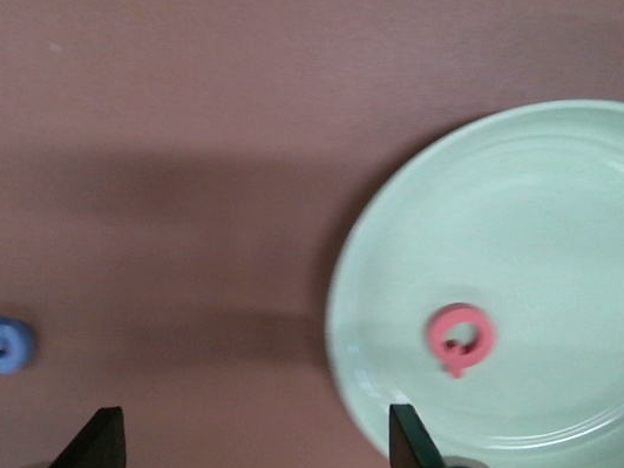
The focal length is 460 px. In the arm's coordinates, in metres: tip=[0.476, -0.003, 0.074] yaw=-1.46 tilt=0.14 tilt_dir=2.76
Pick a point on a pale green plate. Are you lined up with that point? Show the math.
Pale green plate: at (565, 199)
Where the gripper would land: (274, 325)
Gap right in the picture ≈ 0.140 m
Gap up in the picture ≈ 0.066 m
Picture right, in the arm's axes = (cos(yaw), sin(yaw)) = (cos(-1.46), sin(-1.46)) = (0.111, -0.994)
Picture up, in the arm's axes = (-sin(yaw), cos(yaw)) = (0.994, 0.111)
Move = gap right * picture right + gap up * picture up = 0.140 * (0.111, -0.994) + 0.066 * (0.994, 0.111) = (0.081, -0.132) m
New position = tip + move = (0.476, -0.003) + (0.081, -0.132) = (0.557, -0.135) m
Distance to move = sqrt(0.081^2 + (-0.132)^2) = 0.155 m
Lined up (within 0.02 m)? 0.155 >= 0.02, so no
